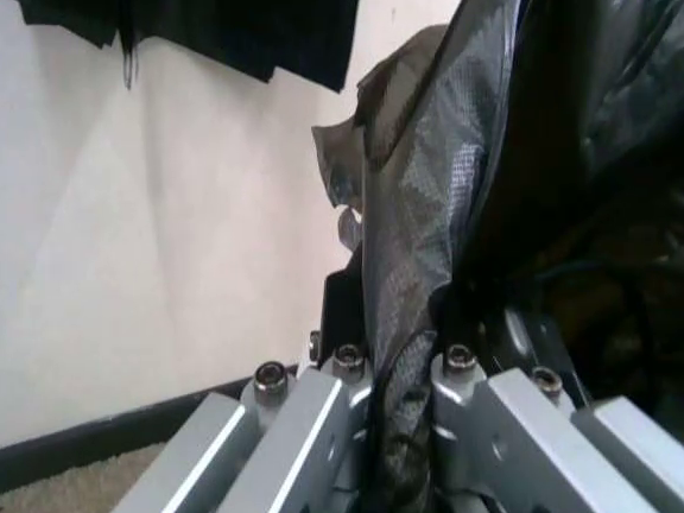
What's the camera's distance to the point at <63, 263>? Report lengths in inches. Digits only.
15.4
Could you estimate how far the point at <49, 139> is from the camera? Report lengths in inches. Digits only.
13.6
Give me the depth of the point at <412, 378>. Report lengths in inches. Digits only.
3.6
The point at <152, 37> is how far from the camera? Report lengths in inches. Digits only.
13.8
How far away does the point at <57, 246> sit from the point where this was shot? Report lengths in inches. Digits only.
15.0
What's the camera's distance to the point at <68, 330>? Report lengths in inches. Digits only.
16.5
